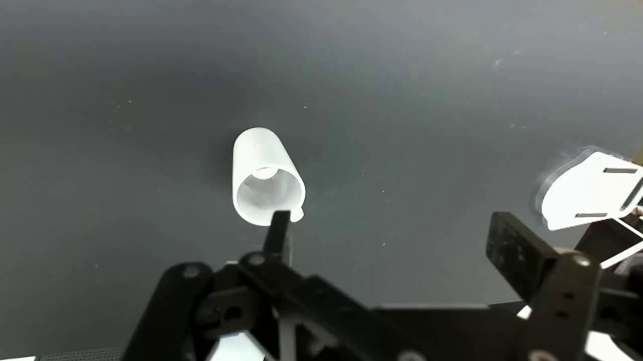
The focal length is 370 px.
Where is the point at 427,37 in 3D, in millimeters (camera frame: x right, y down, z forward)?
(148, -205, 521)

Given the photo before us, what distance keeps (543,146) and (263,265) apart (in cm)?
73.4

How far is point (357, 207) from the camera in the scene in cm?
65.6

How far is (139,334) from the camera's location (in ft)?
0.276

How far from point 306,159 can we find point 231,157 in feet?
0.373

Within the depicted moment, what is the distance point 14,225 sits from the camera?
1.660 ft

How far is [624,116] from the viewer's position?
71.1 cm

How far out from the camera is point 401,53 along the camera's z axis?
523mm

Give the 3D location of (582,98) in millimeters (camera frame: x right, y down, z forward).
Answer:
(463, -150, 659)

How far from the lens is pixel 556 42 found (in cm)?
58.1

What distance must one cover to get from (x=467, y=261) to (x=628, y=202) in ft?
1.252

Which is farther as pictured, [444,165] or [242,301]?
[444,165]

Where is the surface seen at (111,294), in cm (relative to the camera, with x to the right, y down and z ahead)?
(-35.1, 18.6, 61.1)

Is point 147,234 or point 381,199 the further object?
point 381,199

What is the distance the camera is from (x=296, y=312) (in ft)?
0.289

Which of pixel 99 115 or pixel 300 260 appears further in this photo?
pixel 300 260

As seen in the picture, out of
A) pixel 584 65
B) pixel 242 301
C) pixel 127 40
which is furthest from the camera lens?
pixel 584 65

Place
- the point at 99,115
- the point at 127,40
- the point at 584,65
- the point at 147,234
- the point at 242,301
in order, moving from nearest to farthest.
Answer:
the point at 242,301 → the point at 127,40 → the point at 99,115 → the point at 147,234 → the point at 584,65

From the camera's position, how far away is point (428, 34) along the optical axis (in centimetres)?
51.8

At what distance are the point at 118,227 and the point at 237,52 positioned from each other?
1.036ft

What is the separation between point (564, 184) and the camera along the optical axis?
0.745 m

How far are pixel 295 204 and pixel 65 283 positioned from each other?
40.8 centimetres

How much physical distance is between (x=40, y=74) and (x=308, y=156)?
1.134 feet
